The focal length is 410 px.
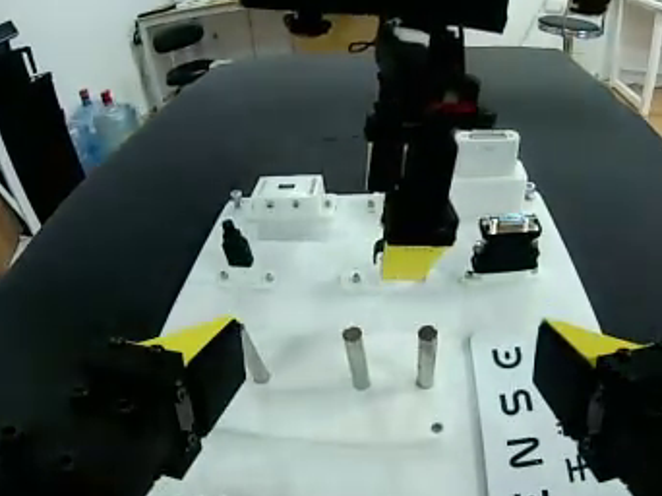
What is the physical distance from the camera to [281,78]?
2.028 ft

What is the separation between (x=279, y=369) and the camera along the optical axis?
207mm

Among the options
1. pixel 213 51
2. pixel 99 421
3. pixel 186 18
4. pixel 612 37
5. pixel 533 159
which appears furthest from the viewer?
pixel 213 51

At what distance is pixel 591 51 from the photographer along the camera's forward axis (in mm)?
2009

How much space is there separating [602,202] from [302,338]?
0.826 ft

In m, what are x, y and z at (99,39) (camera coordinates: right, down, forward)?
(-1.411, -1.120, 1.886)

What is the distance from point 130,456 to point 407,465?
13.4cm

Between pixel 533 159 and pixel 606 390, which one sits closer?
pixel 606 390

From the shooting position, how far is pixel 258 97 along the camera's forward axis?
0.551 meters

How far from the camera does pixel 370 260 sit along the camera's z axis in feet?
0.859

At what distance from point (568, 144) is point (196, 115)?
0.474 meters

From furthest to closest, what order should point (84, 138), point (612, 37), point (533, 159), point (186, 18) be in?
point (186, 18), point (612, 37), point (84, 138), point (533, 159)

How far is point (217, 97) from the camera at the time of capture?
1.887 feet

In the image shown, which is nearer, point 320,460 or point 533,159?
point 320,460

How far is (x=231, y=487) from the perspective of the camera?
0.520ft

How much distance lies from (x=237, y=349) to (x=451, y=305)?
14.5cm

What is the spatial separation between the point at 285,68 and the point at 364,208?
0.469 m

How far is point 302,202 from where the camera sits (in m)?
0.295

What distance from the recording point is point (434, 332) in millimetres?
166

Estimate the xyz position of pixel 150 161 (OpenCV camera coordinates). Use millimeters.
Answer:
(-212, -90, 433)

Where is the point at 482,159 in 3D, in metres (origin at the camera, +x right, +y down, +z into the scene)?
(0.102, -0.058, 0.256)

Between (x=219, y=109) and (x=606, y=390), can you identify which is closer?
(x=606, y=390)

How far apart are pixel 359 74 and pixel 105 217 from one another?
0.427 metres
